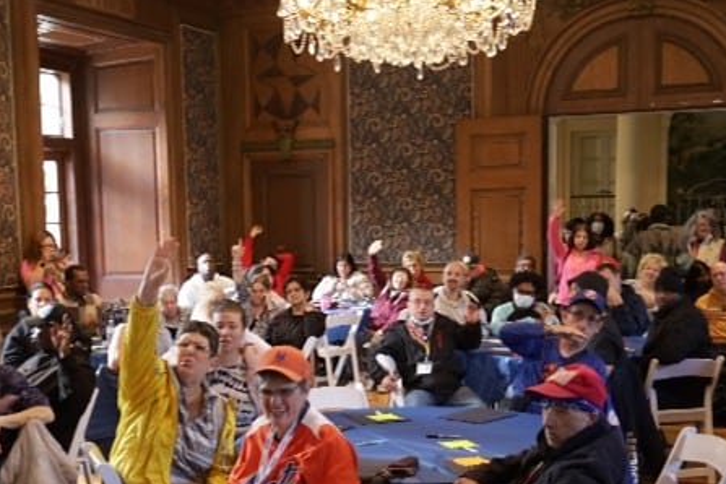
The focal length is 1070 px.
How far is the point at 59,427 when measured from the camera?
547 cm

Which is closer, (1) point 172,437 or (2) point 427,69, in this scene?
(1) point 172,437

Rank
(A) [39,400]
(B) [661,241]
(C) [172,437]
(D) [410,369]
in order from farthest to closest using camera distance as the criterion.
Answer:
(B) [661,241] → (D) [410,369] → (A) [39,400] → (C) [172,437]

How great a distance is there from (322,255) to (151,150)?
7.33ft

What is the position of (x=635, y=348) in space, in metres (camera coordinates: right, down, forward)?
(1.79, 0.70, 7.03)

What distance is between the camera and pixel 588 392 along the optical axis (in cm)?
337

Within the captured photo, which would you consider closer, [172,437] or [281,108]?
[172,437]

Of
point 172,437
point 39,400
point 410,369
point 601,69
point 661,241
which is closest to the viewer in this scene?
point 172,437

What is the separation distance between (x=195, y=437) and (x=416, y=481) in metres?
1.00

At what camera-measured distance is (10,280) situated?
8911 mm

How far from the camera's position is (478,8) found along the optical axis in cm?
667

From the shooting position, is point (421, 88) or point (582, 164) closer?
point (421, 88)

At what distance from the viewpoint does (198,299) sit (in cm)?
921

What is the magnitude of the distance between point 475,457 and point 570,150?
10547 mm

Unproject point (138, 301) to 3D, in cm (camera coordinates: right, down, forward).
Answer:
(-85, 22, 399)

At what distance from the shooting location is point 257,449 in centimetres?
361

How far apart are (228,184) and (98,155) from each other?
1.52 metres

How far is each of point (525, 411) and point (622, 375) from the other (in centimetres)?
102

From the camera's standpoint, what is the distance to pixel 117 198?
458 inches

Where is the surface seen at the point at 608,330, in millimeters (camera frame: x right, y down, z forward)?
(1358, 497, 5949)

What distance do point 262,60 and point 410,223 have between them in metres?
2.49

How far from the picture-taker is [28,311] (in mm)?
8617

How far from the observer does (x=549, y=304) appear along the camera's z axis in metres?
8.26
